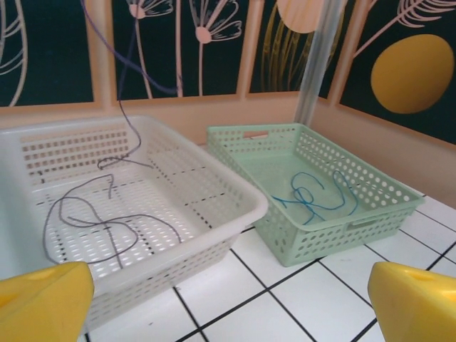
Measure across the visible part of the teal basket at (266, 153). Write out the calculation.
True span ≈ 34.3 cm
Edges: (207, 143), (370, 241)
Span in the image = sqrt((370 - 207)^2 + (241 - 143)^2) = 190 px
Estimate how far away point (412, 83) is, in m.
0.661
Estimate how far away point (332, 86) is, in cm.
83.1
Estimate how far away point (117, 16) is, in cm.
50.2
